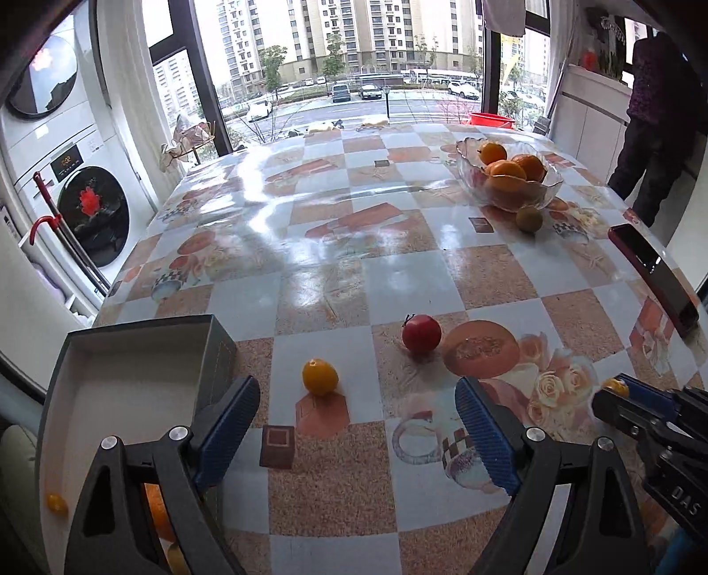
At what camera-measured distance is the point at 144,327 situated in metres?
0.158

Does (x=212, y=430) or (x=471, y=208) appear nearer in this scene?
(x=212, y=430)

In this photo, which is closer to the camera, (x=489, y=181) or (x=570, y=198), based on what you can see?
(x=489, y=181)

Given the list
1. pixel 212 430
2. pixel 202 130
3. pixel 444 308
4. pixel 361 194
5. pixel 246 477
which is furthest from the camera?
pixel 202 130

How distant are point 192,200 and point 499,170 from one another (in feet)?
1.382

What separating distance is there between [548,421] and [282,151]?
51.3cm

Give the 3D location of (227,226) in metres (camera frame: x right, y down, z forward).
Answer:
(-0.149, -0.087, 0.280)

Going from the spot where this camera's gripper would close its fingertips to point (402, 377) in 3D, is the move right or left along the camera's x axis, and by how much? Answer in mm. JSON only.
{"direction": "right", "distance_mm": 27}

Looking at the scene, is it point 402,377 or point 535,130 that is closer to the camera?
point 402,377

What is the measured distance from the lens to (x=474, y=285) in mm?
191

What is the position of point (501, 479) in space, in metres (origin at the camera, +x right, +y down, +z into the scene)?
(0.044, 0.054, 0.062)

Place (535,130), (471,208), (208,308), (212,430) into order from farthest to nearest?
(535,130) > (471,208) > (208,308) > (212,430)

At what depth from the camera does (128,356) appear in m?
0.174

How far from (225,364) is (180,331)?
4.3 cm

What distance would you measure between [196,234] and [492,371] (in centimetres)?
33.0

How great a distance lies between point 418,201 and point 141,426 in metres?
0.323

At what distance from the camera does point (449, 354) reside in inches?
6.26

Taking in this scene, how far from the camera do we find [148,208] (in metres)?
1.330

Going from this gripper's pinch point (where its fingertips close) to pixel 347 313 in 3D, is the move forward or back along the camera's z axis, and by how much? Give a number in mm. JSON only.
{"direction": "forward", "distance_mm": 57}

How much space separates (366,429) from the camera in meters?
0.137

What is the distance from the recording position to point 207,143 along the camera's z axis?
4.006 feet

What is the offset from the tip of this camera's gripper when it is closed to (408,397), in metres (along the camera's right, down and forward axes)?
(0.029, 0.019, 0.015)

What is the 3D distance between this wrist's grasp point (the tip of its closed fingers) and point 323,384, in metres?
0.024

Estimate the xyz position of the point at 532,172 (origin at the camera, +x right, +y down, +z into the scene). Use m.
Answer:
(0.178, -0.132, 0.211)

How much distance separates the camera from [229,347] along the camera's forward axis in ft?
0.547

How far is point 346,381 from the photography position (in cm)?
15.6

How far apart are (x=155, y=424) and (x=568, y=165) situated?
0.643 m
